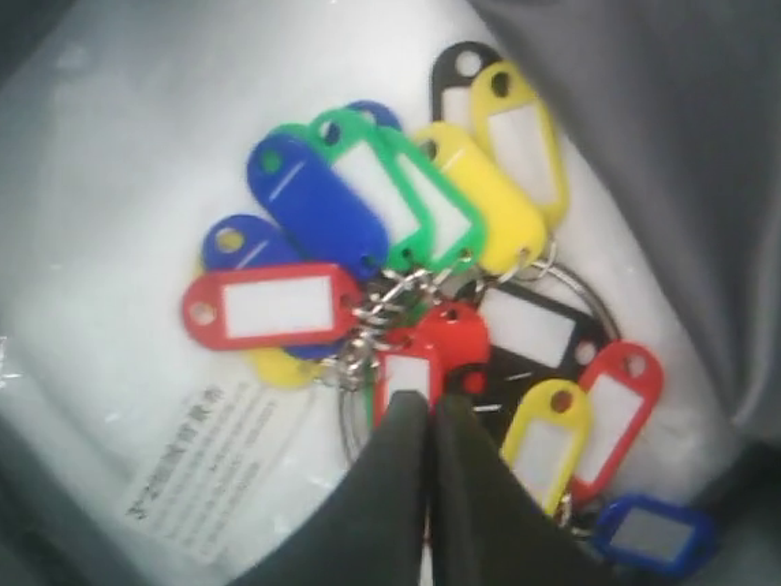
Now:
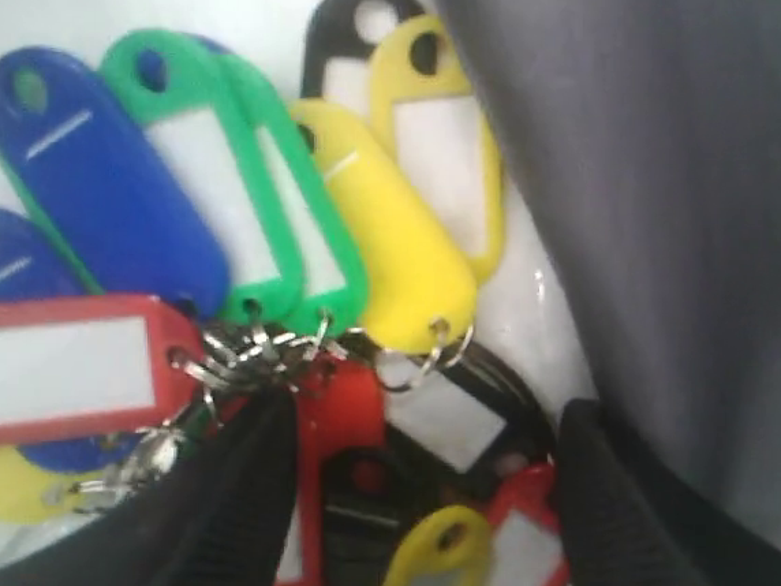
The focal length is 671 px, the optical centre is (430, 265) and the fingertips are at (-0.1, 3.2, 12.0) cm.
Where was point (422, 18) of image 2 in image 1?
[496, 64]
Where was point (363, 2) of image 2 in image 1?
[460, 54]
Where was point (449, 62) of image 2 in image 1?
[516, 85]
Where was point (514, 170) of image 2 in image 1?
[567, 132]
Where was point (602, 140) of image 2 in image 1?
[612, 105]
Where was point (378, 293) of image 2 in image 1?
[483, 234]
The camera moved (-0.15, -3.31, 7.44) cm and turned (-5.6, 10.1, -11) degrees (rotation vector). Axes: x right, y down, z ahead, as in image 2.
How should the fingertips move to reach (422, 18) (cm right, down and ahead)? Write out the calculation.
Same point in image 1: (496, 64)
Lens distortion: small
Corrected for the turn = (496, 64) rotated by (5.6, -10.1, 11) degrees = (423, -2)
Shift in y = -2 - 18 = -20 px
Pixels from centre = -2 - 265 = -267 px
Depth = (focal length * move down - pixels from centre * move ahead) / shift = (671 * (-3.31) - (-267) * 7.44) / (-20) = (-2221.01 - (-1986.48)) / (-20) = -234.53 / (-20) = 11.7 cm
Right of the camera = (x - centre x) * depth / focal length = (422 - 430) * 11.7 / 671 = -0.1 cm
Down from the camera = (y - centre y) * depth / focal length = (18 - 265) * 11.7 / 671 = -4.3 cm
Offset = (right, down, depth) - fingertips = (-0.1, -4.3, 11.7) - (-0.1, 3.2, 12.0) = (0.0, -7.5, -0.3) cm
Would closing now pinch that exact spot? no
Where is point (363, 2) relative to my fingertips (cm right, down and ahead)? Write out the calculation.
Same point in image 1: (460, 54)
Lens distortion: small, but the parallax is too slight for a reliable depth
Depth by eye ≈ 11.5 cm
Right of the camera = (x - centre x) * depth / focal length = (363 - 430) * 11.5 / 671 = -1.1 cm
Down from the camera = (y - centre y) * depth / focal length = (2 - 265) * 11.5 / 671 = -4.5 cm
Offset = (right, down, depth) - fingertips = (-1.1, -4.5, 11.5) - (-0.1, 3.2, 12.0) = (-1.0, -7.7, -0.5) cm
Would closing now pinch that exact spot? no
